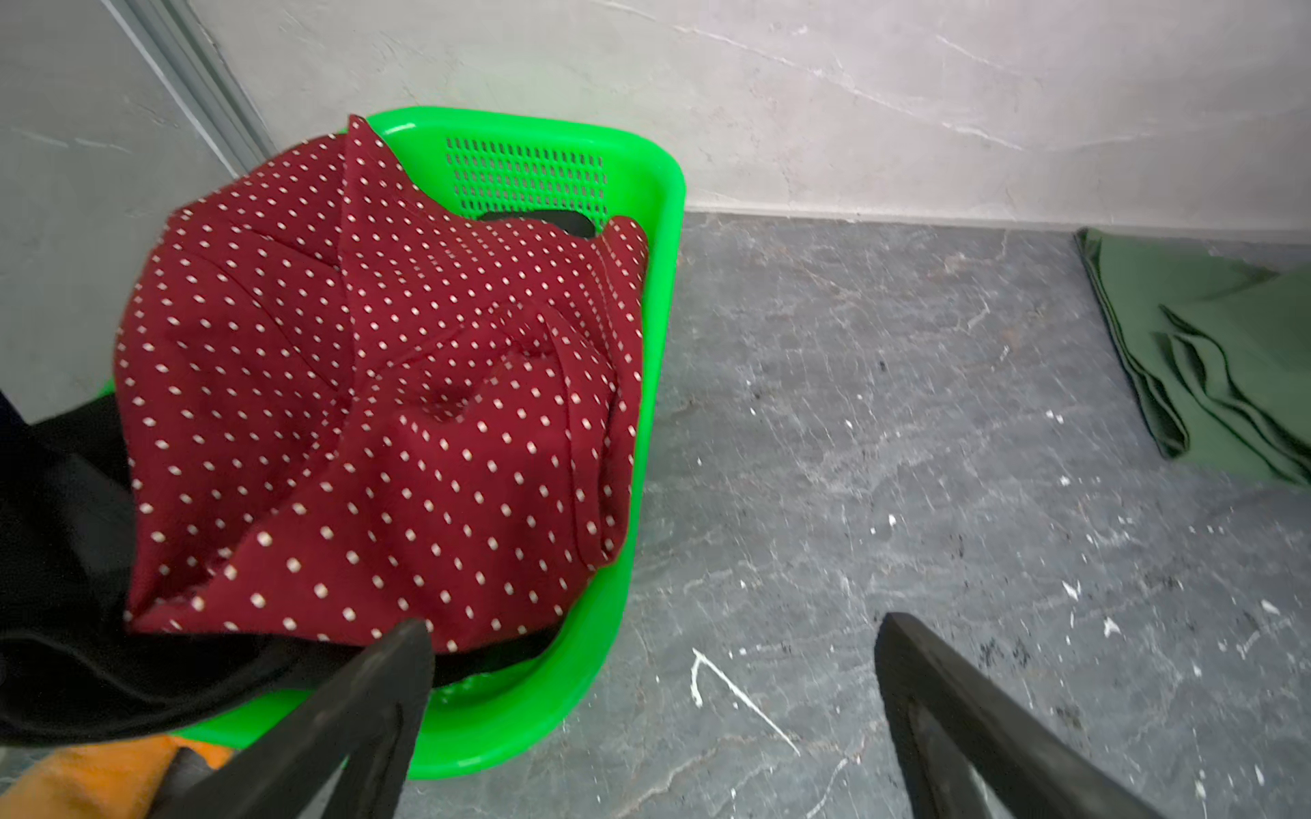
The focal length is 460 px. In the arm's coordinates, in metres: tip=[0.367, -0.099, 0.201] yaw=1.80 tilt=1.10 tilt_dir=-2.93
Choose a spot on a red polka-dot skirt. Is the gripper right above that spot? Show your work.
Red polka-dot skirt: pixel (379, 368)
Going straight down, the gripper lands at: (640, 710)
Error right in the picture ≈ -0.165 m
Error up in the picture ≈ 0.163 m
Picture right, in the arm's axes = (cos(yaw), sin(yaw)) = (cos(1.80), sin(1.80)) = (-0.227, 0.974)
Picture up, in the arm's axes = (-sin(yaw), cos(yaw)) = (-0.974, -0.227)
Move = error right * picture right + error up * picture up = -0.165 * (-0.227, 0.974) + 0.163 * (-0.974, -0.227) = (-0.121, -0.198) m
New position = tip + move = (0.367, -0.099) + (-0.121, -0.198) = (0.246, -0.297) m
Distance to move = sqrt((-0.121)^2 + (-0.198)^2) = 0.232 m
Lined up (within 0.02 m)? 0.232 >= 0.02, so no
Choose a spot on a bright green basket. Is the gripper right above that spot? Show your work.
Bright green basket: pixel (480, 160)
Going straight down, the gripper lands at: (640, 710)
Error right in the picture ≈ -0.140 m
Error up in the picture ≈ 0.355 m
Picture right, in the arm's axes = (cos(yaw), sin(yaw)) = (cos(1.80), sin(1.80)) = (-0.227, 0.974)
Picture up, in the arm's axes = (-sin(yaw), cos(yaw)) = (-0.974, -0.227)
Move = error right * picture right + error up * picture up = -0.140 * (-0.227, 0.974) + 0.355 * (-0.974, -0.227) = (-0.314, -0.217) m
New position = tip + move = (0.367, -0.099) + (-0.314, -0.217) = (0.053, -0.316) m
Distance to move = sqrt((-0.314)^2 + (-0.217)^2) = 0.382 m
Lined up (within 0.02 m)? 0.382 >= 0.02, so no
